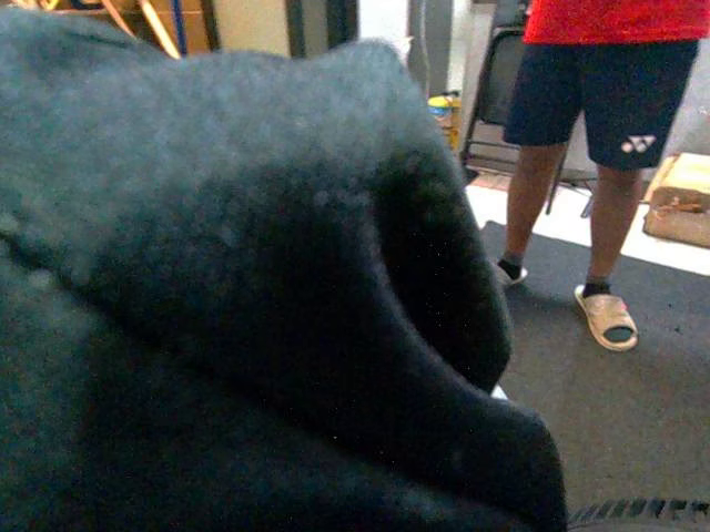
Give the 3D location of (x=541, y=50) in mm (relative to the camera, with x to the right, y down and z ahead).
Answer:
(421, -471, 1008)

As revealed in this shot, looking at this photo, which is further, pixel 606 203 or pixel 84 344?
pixel 606 203

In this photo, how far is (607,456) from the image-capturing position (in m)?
0.88

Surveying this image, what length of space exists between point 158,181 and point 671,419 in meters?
1.18

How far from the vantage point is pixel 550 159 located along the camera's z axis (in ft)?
3.68

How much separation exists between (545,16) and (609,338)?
2.536ft

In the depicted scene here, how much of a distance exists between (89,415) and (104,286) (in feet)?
0.05

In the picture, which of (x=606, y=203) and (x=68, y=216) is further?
(x=606, y=203)

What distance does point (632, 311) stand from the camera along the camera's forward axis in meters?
1.23

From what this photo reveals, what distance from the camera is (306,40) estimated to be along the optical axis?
2.851ft

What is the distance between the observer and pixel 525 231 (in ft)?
4.10

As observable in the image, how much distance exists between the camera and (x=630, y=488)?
32.76 inches

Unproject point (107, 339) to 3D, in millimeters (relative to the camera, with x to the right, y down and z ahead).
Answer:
(-29, 9, 54)

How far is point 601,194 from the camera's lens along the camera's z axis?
109.7 centimetres

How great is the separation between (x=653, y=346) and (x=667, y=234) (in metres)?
0.62

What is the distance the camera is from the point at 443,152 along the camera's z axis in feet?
0.21

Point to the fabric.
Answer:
(223, 310)
